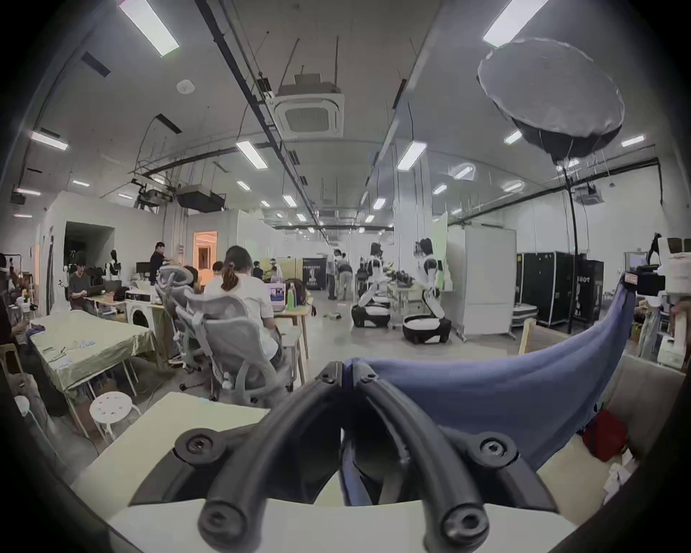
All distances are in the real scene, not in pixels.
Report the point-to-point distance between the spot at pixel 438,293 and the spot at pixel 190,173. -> 8.01 meters
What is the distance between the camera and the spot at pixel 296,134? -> 2.67 meters
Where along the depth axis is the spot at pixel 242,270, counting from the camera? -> 1.26 meters
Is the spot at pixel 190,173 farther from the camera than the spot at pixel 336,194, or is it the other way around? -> the spot at pixel 336,194
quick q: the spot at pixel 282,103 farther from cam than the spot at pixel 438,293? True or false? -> false
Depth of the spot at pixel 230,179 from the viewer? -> 6.12 meters
